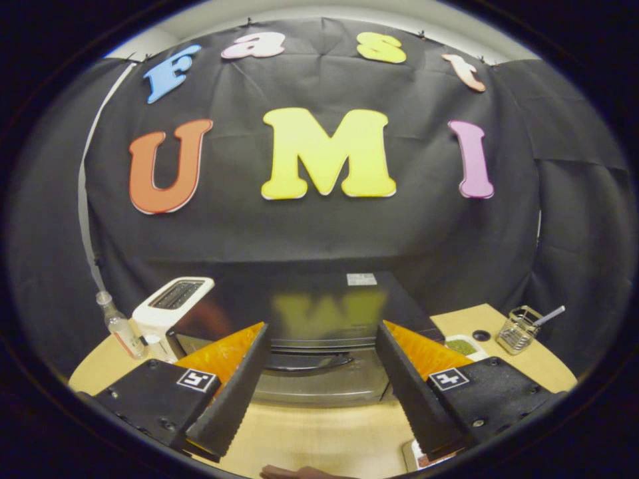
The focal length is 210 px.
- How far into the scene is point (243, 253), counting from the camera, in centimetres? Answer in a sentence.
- Point (243, 253) lies at roughly 52.9 centimetres from the camera.
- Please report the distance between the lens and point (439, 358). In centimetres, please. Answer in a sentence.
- Measured from the camera, point (439, 358) is 8.1 centimetres away.
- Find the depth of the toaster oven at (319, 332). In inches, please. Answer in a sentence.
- The distance between the lens and the toaster oven at (319, 332) is 8.2 inches.
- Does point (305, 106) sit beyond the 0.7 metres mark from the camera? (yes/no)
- No.
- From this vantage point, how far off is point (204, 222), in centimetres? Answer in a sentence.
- From where the picture was taken, point (204, 222) is about 50.8 centimetres away.
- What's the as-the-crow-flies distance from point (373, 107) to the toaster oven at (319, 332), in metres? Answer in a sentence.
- In the real scene, point (373, 107) and the toaster oven at (319, 332) are separated by 0.652 metres, point to point.
